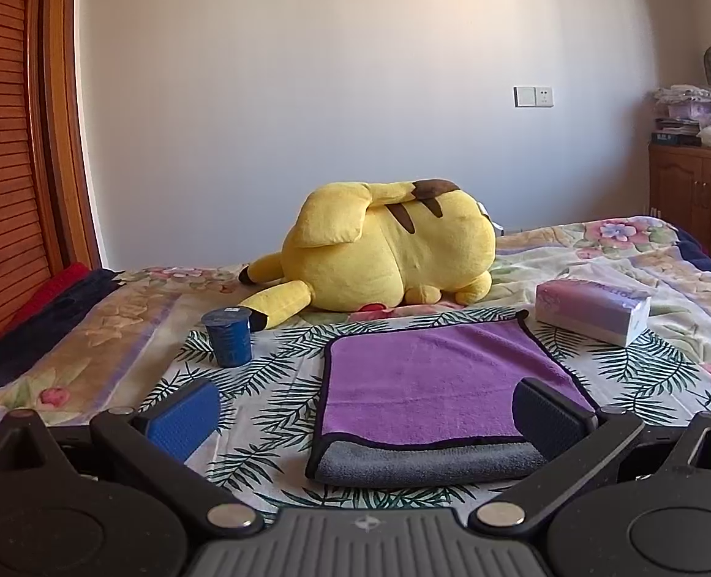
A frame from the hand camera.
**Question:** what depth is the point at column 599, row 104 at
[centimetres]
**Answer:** 163.5 centimetres, roughly.

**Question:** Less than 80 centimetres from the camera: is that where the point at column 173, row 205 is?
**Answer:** No.

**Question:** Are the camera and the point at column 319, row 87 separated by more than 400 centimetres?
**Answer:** No.

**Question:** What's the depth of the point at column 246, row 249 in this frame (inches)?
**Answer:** Close to 73.1 inches.

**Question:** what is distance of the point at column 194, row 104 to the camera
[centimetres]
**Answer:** That's 165.3 centimetres.

